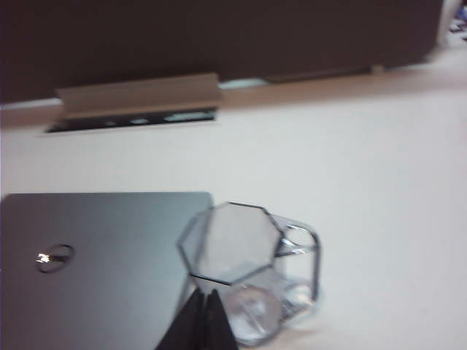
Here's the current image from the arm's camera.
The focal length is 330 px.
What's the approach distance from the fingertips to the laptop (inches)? 7.1
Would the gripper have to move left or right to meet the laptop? left
